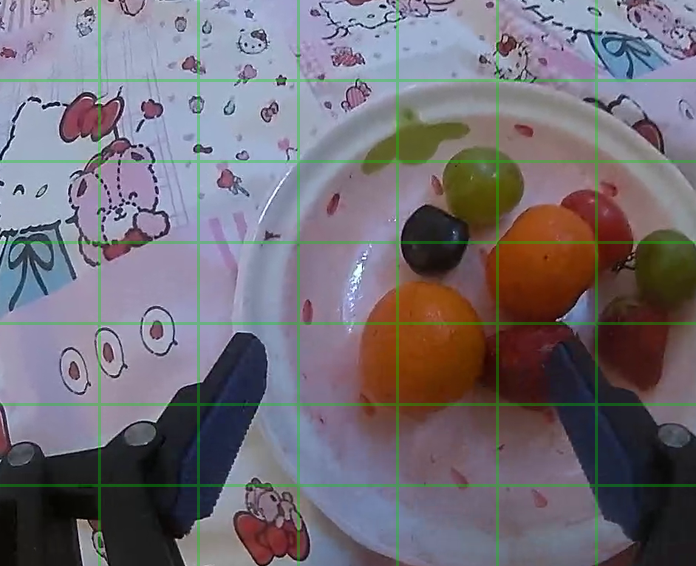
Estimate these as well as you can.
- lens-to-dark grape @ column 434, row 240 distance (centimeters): 16.4
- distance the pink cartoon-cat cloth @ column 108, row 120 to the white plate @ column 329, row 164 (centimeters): 11.9
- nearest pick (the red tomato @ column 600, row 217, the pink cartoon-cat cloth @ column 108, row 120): red tomato
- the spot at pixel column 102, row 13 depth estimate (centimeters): 22.8
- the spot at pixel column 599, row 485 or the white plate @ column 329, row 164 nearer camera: spot at pixel column 599, row 485
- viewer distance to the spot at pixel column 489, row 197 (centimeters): 16.5
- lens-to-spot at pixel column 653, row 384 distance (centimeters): 14.9
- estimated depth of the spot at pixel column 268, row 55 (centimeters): 20.4
